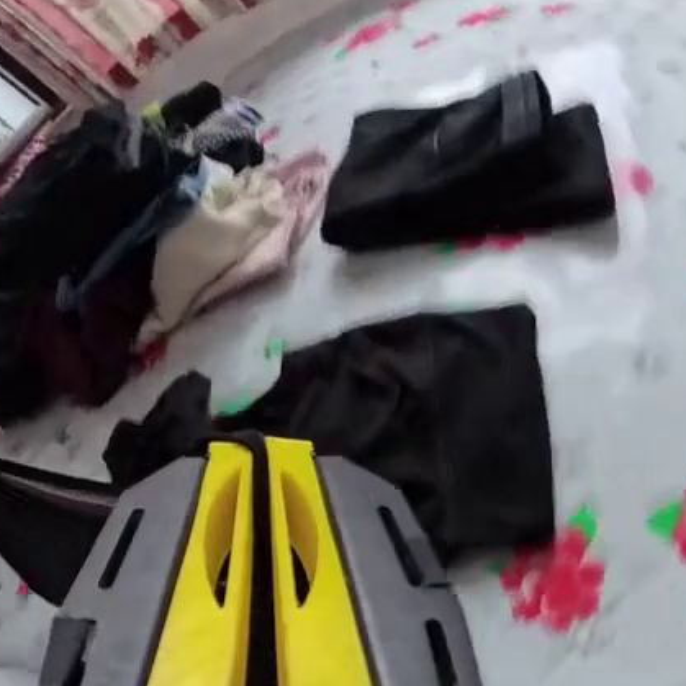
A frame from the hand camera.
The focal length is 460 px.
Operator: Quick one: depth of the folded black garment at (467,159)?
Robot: Approximately 63.5 centimeters.
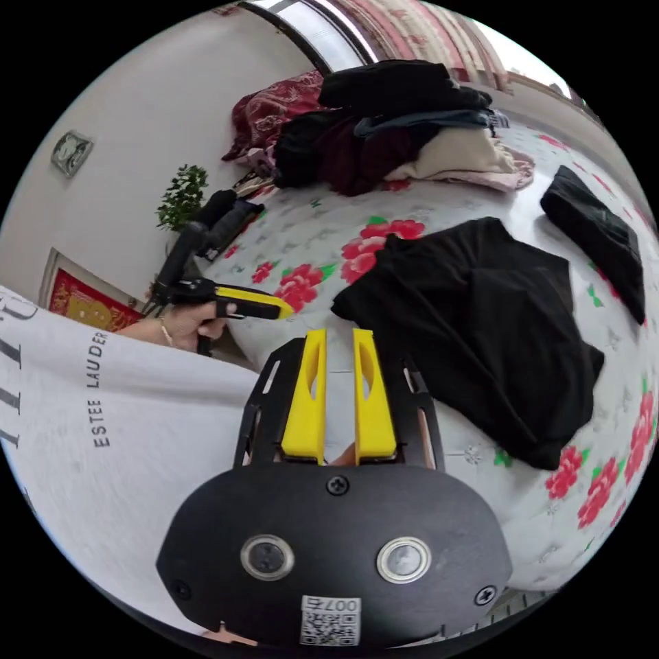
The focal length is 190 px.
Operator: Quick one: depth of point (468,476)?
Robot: Approximately 17.0 centimeters.
